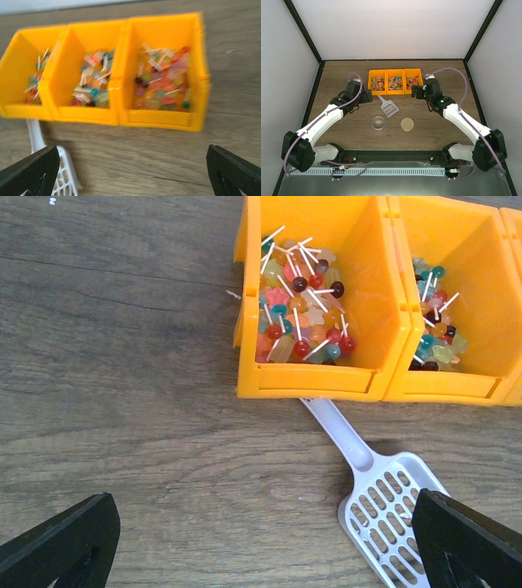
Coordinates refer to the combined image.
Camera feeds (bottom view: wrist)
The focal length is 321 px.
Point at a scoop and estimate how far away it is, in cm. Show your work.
Pixel: (384, 490)
Endpoints: (338, 514), (417, 455)
Span in the image = √((417 - 338)² + (514 - 455)²) = 99 px
Actual span ≈ 8.3 cm
Distance from the camera = focal length × actual span / span in the image = 321 × 8.3 / 99 = 26.9 cm
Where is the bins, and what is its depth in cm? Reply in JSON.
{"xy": [310, 382], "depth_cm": 24.6}
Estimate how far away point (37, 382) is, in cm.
23.9
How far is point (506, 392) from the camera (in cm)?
27.9
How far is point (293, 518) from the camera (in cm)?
24.9
